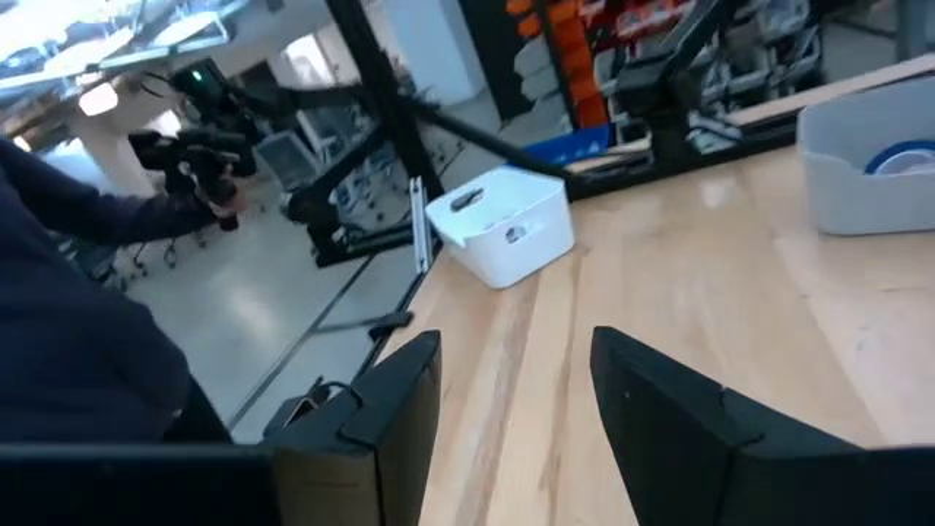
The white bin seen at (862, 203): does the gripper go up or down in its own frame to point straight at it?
down
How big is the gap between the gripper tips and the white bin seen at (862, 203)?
about 42.2 centimetres
